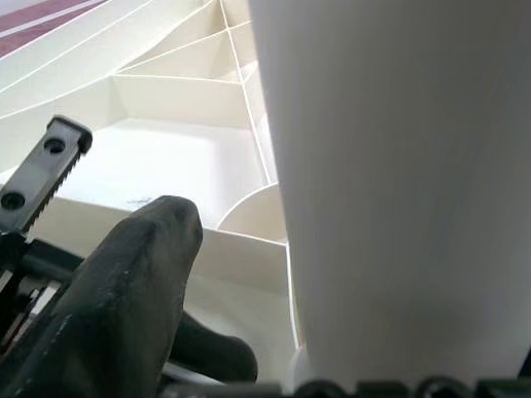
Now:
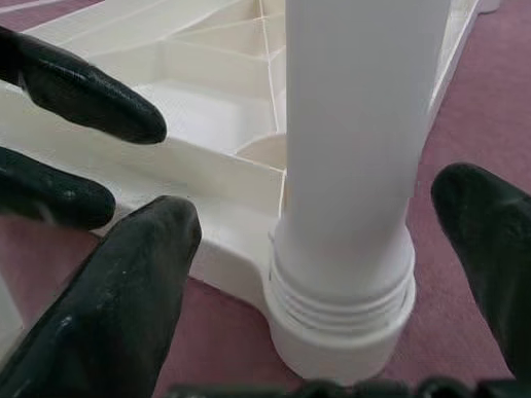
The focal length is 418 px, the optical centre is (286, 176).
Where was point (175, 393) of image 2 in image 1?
on the gripper
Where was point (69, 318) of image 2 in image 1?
on the gripper
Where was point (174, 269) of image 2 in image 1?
on the gripper
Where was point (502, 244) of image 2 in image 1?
on the gripper
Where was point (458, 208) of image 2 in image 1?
on the gripper
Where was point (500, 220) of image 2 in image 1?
on the gripper
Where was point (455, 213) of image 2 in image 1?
on the gripper
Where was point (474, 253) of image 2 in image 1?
on the gripper
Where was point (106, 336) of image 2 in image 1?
on the gripper
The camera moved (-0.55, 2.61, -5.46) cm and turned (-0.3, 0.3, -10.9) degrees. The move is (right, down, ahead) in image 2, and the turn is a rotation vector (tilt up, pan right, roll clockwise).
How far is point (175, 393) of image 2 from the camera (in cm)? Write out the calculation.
Same point in image 1: it moves with the camera, so can't triangulate
Estimated depth: about 5.1 cm
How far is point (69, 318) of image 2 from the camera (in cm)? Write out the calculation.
Same point in image 1: it moves with the camera, so can't triangulate
Estimated depth: about 5.8 cm
